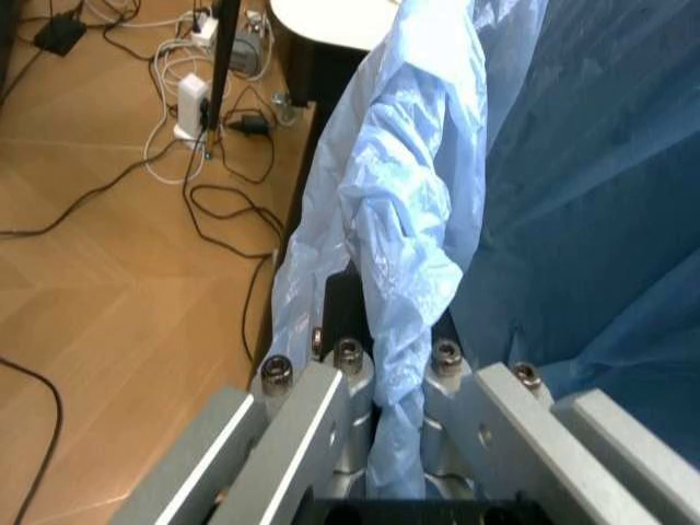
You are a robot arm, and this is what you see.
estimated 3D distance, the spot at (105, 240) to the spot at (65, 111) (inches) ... 16.4
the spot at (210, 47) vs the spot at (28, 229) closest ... spot at (28, 229)
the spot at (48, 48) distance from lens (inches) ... 46.4
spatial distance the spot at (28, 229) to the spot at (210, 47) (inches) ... 33.7
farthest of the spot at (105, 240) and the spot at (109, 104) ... spot at (109, 104)
